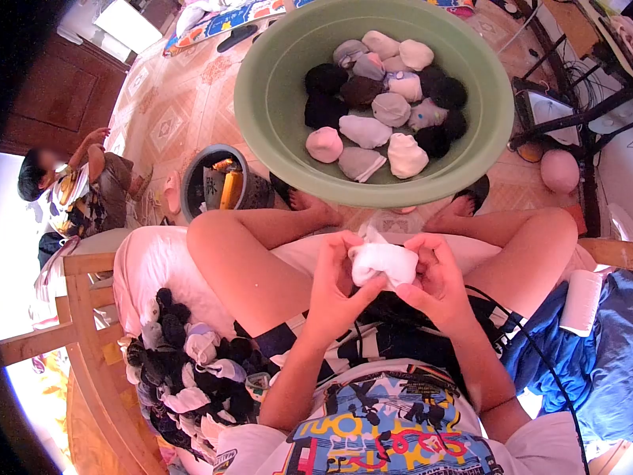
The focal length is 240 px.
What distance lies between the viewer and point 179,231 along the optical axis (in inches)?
25.84

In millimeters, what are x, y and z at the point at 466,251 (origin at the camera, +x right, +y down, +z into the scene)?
(314, 27, 444)

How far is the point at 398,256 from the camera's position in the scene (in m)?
0.26

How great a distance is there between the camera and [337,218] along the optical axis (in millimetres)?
833

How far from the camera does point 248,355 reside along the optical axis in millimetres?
527

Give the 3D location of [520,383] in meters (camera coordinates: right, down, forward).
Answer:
(0.437, 0.329, 0.322)

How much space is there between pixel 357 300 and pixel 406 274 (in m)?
0.06

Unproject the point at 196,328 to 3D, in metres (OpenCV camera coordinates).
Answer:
(-0.339, 0.242, 0.579)

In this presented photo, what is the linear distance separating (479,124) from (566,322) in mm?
533

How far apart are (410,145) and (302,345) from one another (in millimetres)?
375

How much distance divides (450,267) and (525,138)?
984 mm

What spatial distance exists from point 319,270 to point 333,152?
0.854 feet

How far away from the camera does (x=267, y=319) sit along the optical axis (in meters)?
0.43

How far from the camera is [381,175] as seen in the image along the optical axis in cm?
45.4

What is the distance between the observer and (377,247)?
0.855 feet

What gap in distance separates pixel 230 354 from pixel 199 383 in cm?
12.1

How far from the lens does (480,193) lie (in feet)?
2.45

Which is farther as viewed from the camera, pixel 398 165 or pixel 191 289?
pixel 191 289

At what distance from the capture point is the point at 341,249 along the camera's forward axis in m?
0.29
